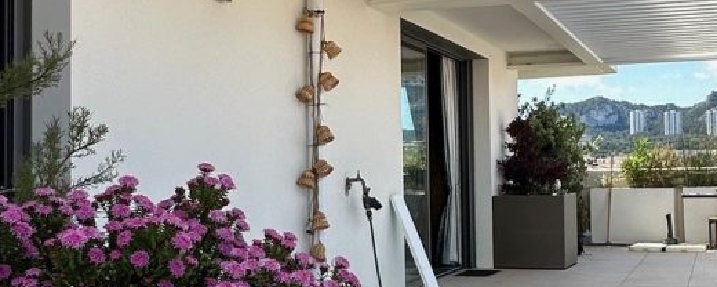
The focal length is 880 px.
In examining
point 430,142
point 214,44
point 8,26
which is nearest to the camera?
point 8,26

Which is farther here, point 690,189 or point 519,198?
point 690,189

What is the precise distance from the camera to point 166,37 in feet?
14.0

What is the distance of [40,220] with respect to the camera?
5.93 ft

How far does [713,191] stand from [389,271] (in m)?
7.04

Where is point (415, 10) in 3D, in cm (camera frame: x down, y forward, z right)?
(-102, 677, 45)

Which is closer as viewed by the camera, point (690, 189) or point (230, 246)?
point (230, 246)

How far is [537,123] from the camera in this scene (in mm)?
9805

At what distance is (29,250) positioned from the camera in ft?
5.73

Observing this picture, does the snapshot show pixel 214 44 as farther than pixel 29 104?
Yes

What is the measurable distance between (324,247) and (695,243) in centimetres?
748

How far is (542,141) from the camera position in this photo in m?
9.71

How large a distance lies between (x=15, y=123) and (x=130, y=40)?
2.03 ft

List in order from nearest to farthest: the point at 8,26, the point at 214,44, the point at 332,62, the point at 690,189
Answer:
the point at 8,26
the point at 214,44
the point at 332,62
the point at 690,189

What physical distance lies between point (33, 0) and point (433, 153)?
17.7 feet

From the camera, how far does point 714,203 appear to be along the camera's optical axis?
449 inches

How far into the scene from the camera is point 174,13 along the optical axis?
14.3 ft

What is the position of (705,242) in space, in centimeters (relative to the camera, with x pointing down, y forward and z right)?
(133, 1138, 466)

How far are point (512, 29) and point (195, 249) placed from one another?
723 cm

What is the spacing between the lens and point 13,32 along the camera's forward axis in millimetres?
3695

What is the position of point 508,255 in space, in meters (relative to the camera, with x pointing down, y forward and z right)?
(1.20, 9.30, 1.61)

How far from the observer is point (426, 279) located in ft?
21.5

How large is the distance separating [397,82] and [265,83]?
2.22 meters
